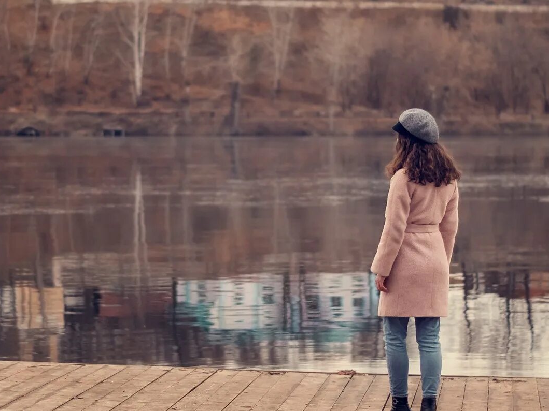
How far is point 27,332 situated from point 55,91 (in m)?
55.1

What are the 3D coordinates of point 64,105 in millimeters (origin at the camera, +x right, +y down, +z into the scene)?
(-10318, -4913, 65113)

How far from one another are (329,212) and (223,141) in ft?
101

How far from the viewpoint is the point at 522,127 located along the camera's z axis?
63051 mm

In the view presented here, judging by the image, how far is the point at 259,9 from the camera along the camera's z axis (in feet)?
260

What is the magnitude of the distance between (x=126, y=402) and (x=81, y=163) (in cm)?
3222

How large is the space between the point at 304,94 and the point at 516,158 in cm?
2647

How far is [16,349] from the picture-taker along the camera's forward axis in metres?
11.6

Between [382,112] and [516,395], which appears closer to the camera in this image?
[516,395]

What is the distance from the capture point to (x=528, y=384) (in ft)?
27.5

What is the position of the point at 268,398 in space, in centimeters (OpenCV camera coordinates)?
(-4, 113, 786)

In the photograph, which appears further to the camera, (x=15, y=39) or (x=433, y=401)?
(x=15, y=39)

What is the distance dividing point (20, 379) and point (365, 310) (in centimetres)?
583

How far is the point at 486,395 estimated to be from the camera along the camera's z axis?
801 centimetres

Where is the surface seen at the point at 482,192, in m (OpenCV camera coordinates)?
(4.45, -0.27, 28.71)

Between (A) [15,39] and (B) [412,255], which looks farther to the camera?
(A) [15,39]

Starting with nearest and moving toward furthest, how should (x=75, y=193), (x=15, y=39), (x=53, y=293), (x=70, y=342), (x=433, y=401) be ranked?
1. (x=433, y=401)
2. (x=70, y=342)
3. (x=53, y=293)
4. (x=75, y=193)
5. (x=15, y=39)

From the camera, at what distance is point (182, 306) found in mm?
13964

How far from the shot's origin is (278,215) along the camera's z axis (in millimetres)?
23946

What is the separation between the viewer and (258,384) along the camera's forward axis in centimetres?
828

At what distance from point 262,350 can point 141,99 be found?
2164 inches

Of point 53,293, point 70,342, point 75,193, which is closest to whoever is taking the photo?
point 70,342

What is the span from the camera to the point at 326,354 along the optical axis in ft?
37.0
